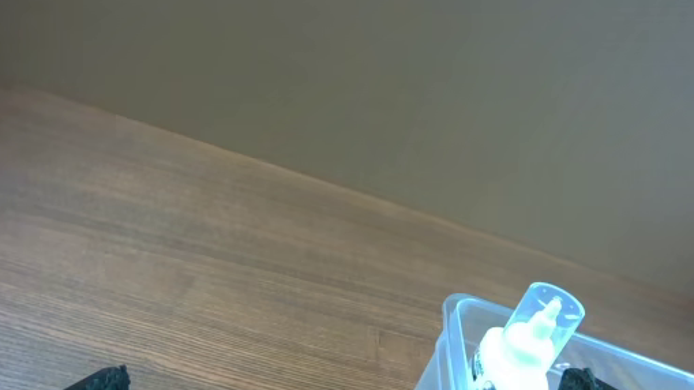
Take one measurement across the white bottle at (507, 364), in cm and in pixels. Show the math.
True size: about 3.8 cm
Edge pixels: (477, 351), (546, 381)
Apparent size = sqrt((546 - 477)^2 + (381 - 351)^2) = 75 px
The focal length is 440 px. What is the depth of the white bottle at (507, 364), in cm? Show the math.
Distance from the camera = focal length * true size / apparent size = 440 * 3.8 / 75 = 22.3 cm
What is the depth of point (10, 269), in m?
0.312
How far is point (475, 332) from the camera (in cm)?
28.5
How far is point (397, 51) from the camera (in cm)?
51.7
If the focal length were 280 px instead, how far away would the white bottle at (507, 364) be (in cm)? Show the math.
Distance from the camera = focal length * true size / apparent size = 280 * 3.8 / 75 = 14.2 cm
